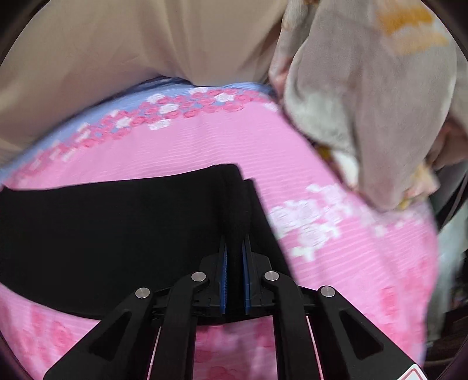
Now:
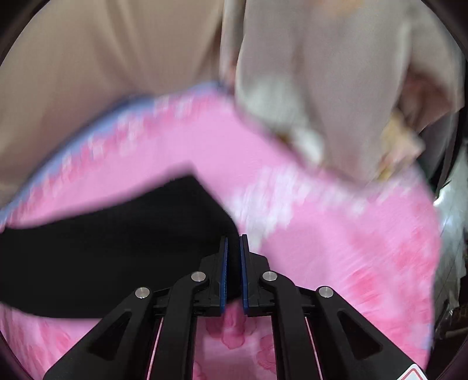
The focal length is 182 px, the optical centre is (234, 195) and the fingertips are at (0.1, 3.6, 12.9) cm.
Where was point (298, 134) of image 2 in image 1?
[337, 155]
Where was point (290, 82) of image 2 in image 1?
[339, 103]
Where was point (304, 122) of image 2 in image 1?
[345, 145]
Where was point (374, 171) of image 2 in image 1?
[398, 201]
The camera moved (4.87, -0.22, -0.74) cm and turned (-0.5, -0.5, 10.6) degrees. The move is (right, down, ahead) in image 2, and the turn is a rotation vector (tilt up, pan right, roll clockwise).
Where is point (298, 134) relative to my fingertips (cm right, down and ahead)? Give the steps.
In image 1: (337, 155)
Lens distortion: too large to triangulate
Depth ≈ 23.1 cm
Right of the camera ≈ 9.0 cm
Down from the camera ≈ -8.5 cm
From the fingertips = (right, down, depth) − fingertips = (9.0, -8.5, 23.1) − (0.1, 3.6, 12.9) = (8.9, -12.1, 10.2) cm
Between the fingers? no
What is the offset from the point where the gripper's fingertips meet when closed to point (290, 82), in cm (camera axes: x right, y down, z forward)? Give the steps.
In image 1: (339, 103)
Lens distortion: too large to triangulate
Depth ≈ 20.9 cm
Right of the camera ≈ 7.8 cm
Down from the camera ≈ -15.7 cm
From the fingertips = (right, down, depth) − fingertips = (7.8, -15.7, 20.9) − (0.1, 3.6, 12.9) = (7.7, -19.3, 8.0) cm
Between the fingers? no
